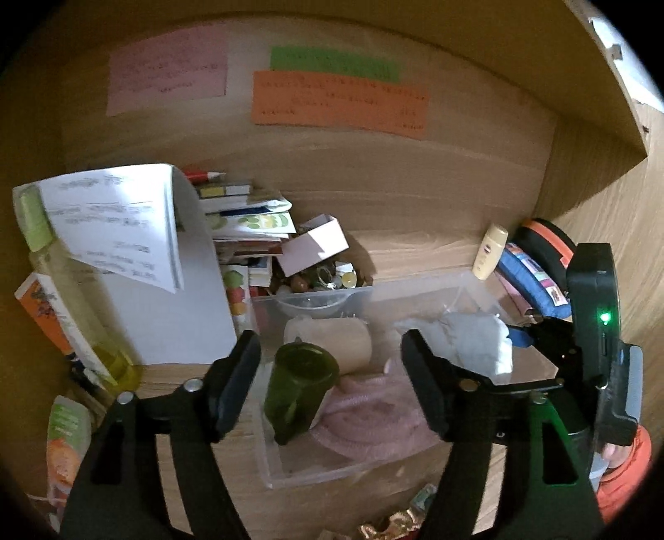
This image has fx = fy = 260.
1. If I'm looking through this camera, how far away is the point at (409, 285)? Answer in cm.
26.1 cm
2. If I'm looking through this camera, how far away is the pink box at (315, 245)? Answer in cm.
25.4 cm
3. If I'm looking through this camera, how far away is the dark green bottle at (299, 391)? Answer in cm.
13.0 cm
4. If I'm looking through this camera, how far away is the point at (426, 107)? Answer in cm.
25.7 cm
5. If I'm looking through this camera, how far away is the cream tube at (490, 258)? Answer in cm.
37.8 cm
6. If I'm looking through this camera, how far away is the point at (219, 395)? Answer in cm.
7.0 cm
